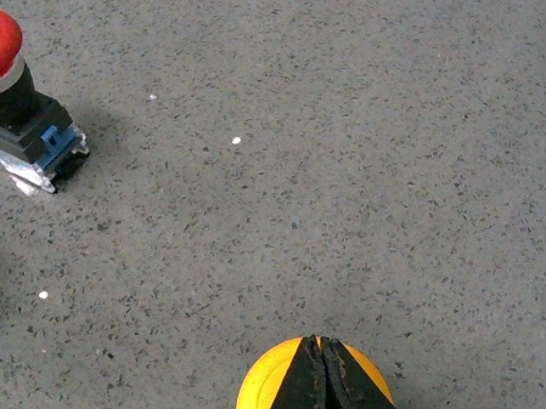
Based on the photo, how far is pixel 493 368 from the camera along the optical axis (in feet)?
0.622

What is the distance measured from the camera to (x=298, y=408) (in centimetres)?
7.4

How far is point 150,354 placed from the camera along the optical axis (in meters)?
0.191

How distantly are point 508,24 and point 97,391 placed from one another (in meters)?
0.296

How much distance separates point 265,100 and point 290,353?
0.173 meters

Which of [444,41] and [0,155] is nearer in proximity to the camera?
[0,155]

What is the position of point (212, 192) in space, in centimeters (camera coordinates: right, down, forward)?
(-2.9, -0.5, 23.2)

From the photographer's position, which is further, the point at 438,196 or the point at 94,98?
the point at 94,98

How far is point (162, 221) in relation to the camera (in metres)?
0.224

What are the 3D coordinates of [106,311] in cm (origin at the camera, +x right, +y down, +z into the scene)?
(-7.1, 4.5, 20.1)

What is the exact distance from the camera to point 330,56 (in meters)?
0.281

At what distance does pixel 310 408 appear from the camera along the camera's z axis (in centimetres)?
7.4

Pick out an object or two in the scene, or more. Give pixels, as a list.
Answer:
- yellow button (265, 405)

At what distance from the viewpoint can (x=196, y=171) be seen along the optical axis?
0.239 metres

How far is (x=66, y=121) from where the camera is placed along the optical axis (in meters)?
0.219

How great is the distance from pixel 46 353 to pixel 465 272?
0.180m

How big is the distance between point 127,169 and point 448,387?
175 mm

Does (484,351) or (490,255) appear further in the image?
(490,255)
